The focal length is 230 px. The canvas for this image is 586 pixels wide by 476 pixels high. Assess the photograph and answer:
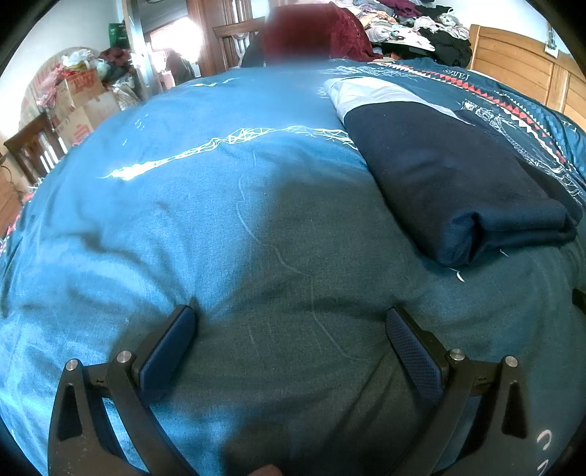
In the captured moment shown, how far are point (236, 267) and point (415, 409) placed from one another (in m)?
0.11

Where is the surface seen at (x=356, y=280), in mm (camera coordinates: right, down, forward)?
(31, 18, 106)

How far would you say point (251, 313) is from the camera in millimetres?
96

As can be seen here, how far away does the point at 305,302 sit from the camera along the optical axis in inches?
3.90

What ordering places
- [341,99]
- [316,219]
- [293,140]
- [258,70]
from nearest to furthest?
1. [316,219]
2. [293,140]
3. [341,99]
4. [258,70]

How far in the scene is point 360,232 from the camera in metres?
0.13

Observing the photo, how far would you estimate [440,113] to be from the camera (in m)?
0.19

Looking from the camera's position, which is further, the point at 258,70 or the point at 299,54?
the point at 299,54

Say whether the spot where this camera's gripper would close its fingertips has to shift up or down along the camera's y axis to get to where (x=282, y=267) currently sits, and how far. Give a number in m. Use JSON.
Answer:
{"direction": "up", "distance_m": 0.023}

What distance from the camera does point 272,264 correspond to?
0.365 feet

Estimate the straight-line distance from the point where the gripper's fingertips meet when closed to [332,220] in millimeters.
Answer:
54

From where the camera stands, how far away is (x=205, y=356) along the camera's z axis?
84mm

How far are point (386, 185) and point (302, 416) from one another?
145 millimetres

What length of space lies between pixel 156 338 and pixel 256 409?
48 millimetres

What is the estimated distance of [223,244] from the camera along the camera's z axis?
12.0 cm

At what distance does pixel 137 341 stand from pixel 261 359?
61 mm

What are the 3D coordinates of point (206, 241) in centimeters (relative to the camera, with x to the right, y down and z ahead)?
(-4.8, -0.1, 12.1)

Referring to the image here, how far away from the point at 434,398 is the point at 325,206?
0.392 feet

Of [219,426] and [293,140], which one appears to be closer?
[219,426]

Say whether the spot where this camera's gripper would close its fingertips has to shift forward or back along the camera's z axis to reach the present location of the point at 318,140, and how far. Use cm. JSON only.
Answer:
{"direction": "forward", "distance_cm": 6.5}

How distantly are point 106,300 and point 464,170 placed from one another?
0.24 meters

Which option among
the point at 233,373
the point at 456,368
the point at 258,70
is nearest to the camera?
the point at 456,368

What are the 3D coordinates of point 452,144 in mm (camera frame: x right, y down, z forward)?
(134, -83, 139)

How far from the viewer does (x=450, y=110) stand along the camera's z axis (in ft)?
0.88

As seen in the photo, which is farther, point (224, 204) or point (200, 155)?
point (200, 155)

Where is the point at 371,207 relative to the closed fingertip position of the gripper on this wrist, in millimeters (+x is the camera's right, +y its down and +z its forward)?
(52, -59, 10)

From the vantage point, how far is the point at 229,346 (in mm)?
87
